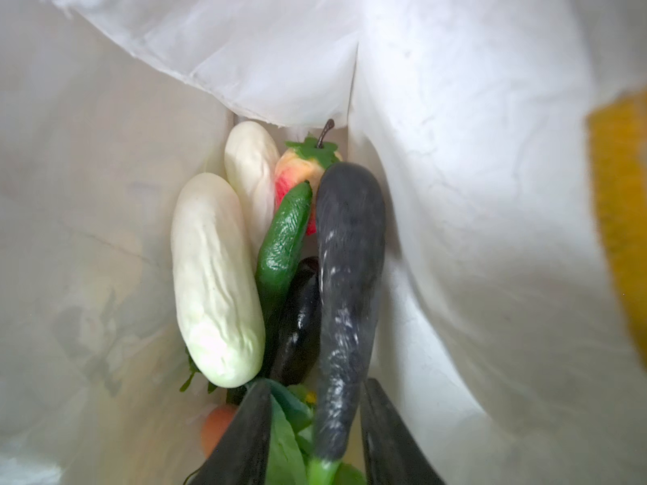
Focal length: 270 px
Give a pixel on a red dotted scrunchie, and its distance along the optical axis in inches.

No red dotted scrunchie in this image.

closer to camera: the dark eggplant at 348,251 or the spot at 411,440?

The spot at 411,440.

